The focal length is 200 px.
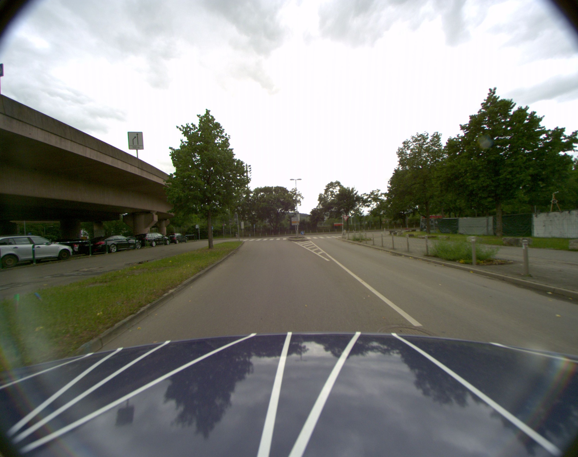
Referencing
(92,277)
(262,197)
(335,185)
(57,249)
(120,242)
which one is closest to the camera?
(92,277)

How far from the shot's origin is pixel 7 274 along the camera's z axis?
8.54 metres

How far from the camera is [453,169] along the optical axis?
15.2m

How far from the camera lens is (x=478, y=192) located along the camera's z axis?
44.1 ft

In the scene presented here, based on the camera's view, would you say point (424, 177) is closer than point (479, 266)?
No

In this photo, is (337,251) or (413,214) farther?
(413,214)

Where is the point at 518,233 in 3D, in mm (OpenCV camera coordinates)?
(18150, 185, 16165)

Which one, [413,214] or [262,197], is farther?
[413,214]

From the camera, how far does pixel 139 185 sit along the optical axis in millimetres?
21558

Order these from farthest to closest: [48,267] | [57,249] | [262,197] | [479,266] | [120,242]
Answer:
[262,197] → [120,242] → [57,249] → [48,267] → [479,266]

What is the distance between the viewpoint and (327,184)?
190ft

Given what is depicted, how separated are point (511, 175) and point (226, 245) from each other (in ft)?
68.4

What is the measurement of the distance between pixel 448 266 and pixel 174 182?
14613 millimetres

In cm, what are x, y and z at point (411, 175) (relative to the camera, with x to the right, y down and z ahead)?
(1222, -550, 2038)

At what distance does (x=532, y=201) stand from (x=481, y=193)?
34.0m

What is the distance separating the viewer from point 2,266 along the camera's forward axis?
8874 mm

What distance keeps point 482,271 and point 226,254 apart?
11.5 meters

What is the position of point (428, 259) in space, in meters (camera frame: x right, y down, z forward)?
(5.99, 1.23, 8.78)

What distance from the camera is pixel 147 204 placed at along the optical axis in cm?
2713

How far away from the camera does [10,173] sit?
12217 mm

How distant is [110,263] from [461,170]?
72.9 feet

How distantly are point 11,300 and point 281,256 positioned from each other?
31.3 ft

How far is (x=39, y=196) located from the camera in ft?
44.8
